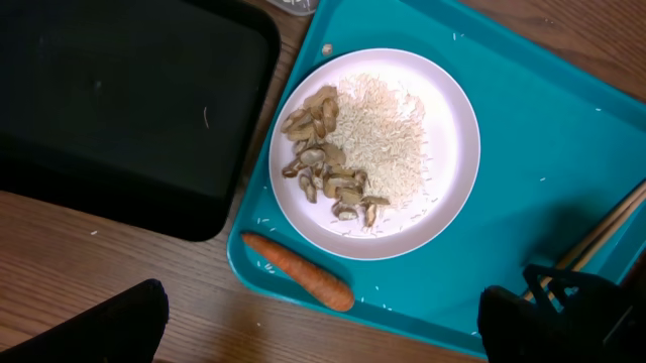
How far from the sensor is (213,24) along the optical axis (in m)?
0.258

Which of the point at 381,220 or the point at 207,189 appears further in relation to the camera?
the point at 381,220

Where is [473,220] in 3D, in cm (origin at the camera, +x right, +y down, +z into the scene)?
(15.3, 3.9, 33.3)

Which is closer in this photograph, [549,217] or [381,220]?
[381,220]

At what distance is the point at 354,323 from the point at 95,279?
262 mm

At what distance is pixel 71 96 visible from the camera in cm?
26.2

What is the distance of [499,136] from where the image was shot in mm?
311

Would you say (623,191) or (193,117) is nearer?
(193,117)

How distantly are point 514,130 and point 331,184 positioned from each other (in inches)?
7.25

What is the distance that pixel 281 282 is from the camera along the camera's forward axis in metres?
0.326

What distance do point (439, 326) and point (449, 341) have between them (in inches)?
0.76

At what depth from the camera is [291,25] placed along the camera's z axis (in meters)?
0.267

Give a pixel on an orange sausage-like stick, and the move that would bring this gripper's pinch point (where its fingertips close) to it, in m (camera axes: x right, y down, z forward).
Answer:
[298, 271], offset (-0.023, 0.049, 0.208)

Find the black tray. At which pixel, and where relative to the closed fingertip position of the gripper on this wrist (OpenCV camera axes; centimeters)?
(122, 101), offset (-16.4, -10.0, 17.2)

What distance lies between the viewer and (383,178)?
29.7 centimetres

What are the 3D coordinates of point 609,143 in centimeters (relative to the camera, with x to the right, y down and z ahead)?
(28.7, -3.9, 32.6)

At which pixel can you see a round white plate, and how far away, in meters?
[443, 151], 0.305 meters

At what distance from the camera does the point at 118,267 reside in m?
0.308

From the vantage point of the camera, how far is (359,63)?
27.2 cm

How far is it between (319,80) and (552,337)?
0.794ft
